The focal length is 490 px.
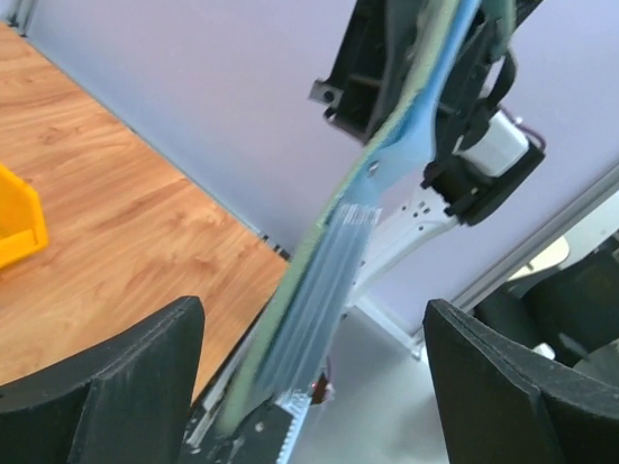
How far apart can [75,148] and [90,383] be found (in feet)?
2.595

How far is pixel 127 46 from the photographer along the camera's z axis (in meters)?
0.926

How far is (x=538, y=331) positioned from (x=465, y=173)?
87.68 inches

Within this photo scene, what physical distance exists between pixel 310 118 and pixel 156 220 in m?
0.328

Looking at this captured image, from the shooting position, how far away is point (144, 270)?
27.03 inches

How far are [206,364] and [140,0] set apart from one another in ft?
2.187

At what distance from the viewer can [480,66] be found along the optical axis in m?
0.226

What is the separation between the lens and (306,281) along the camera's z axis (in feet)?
0.405

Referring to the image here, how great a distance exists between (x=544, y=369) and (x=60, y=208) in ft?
2.307

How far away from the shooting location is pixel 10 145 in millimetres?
696

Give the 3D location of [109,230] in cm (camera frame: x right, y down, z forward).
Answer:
(-28.7, -0.1, 69.5)

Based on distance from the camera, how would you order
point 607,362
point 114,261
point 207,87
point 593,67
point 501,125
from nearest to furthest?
point 501,125 < point 114,261 < point 593,67 < point 207,87 < point 607,362

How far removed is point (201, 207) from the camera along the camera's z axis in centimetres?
87.3

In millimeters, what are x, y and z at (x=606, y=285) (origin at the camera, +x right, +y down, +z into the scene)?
(1520, 277, 2456)

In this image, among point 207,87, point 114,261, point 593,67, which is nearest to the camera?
point 114,261

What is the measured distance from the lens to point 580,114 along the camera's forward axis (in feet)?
2.478

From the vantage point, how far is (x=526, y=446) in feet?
0.230

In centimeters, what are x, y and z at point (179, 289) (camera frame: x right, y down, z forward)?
(-18.9, 8.3, 70.1)

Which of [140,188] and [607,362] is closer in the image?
[140,188]

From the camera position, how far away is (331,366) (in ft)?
2.595

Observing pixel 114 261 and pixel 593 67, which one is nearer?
pixel 114 261

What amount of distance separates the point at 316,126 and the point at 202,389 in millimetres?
501

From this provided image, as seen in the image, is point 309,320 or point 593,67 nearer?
point 309,320
